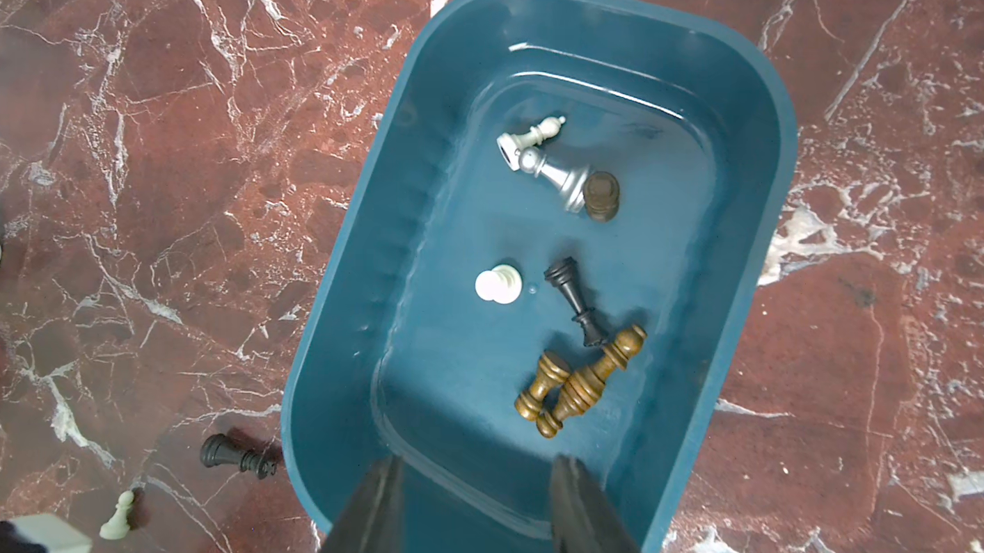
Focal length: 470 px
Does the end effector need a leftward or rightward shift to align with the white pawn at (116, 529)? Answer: left
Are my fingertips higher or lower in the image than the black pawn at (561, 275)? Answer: lower
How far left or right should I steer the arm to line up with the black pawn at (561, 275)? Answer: right: 43 mm
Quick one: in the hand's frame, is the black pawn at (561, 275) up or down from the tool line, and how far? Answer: down: 42 mm
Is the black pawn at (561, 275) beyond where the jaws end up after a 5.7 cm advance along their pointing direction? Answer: yep
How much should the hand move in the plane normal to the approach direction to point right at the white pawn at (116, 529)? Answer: left: 233 mm, down: 219 mm
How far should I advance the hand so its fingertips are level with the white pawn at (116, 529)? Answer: 122 mm
